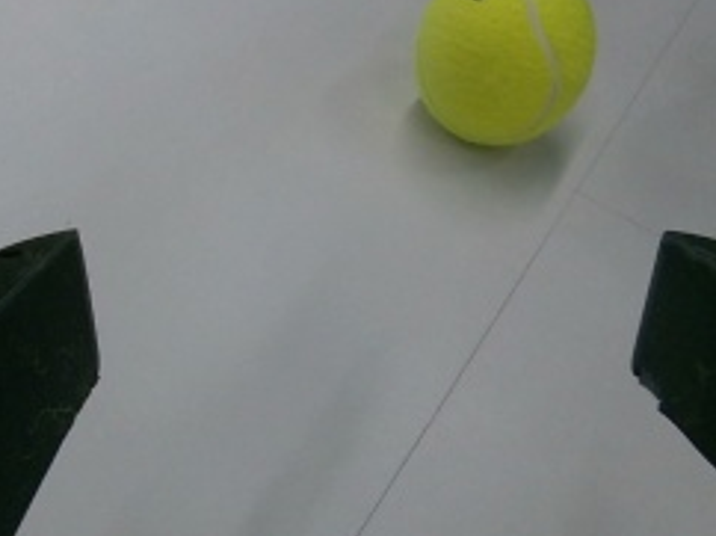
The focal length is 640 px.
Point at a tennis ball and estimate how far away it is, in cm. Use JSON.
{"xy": [507, 42], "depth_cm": 21.4}
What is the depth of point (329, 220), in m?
0.234
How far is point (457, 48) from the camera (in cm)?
22.2
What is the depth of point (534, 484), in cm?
18.8
